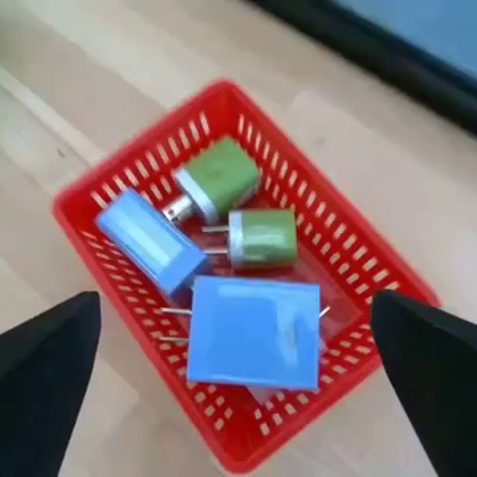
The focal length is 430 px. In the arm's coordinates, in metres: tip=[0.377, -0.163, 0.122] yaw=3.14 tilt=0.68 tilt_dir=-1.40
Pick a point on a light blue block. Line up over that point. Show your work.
Light blue block: pixel (253, 339)
Spot straight below the gripper: (252, 335)
Offset right in the image ≈ 0.000 m
Offset up in the image ≈ -0.002 m
Image right, in the arm's axes = (cos(yaw), sin(yaw)) = (cos(3.14), sin(3.14)) = (-1.000, 0.002)
Image up, in the arm's axes = (-sin(yaw), cos(yaw)) = (-0.002, -1.000)
Move = offset right · image right + offset up · image up = 0.000 · (-1.000, 0.002) + (-0.002) · (-0.002, -1.000) = (0.000, 0.002) m
New position = tip + move = (0.377, -0.163) + (0.000, 0.002) = (0.377, -0.161) m
Length of the move = √(0.000² + 0.002²) = 0.002 m
Lined up before moving (within 0.02 m)? 0.002 < 0.02, so yes
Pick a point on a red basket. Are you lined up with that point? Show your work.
Red basket: pixel (351, 263)
Spot straight below the gripper: (252, 335)
Offset right in the image ≈ 0.050 m
Offset up in the image ≈ 0.038 m
Image right, in the arm's axes = (cos(yaw), sin(yaw)) = (cos(3.14), sin(3.14)) = (-1.000, 0.002)
Image up, in the arm's axes = (-sin(yaw), cos(yaw)) = (-0.002, -1.000)
Move = offset right · image right + offset up · image up = 0.050 · (-1.000, 0.002) + 0.038 · (-0.002, -1.000) = (-0.050, -0.038) m
New position = tip + move = (0.377, -0.163) + (-0.050, -0.038) = (0.327, -0.201) m
Length of the move = √((-0.050)² + (-0.038)²) = 0.063 m
Lined up (within 0.02 m)? 0.063 ≥ 0.02, so no
